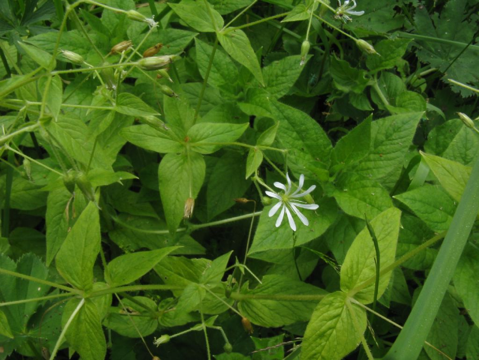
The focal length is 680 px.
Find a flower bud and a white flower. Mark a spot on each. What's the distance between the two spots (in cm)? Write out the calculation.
Flower bud: pixel (156, 62), depth ≈ 23.8 cm
White flower: pixel (291, 202), depth ≈ 26.9 cm
Offset in the image plane ≈ 7.0 cm
Depth offset = 26.9 - 23.8 = 3.1 cm
Total distance = √(offset in the image plane² + depth offset²) = √(7.0² + 3.1²) = 7.7 cm
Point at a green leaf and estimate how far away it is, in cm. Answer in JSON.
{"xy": [366, 257], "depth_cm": 24.0}
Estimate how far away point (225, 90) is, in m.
0.30
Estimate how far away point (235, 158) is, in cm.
30.8
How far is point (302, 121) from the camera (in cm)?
28.1
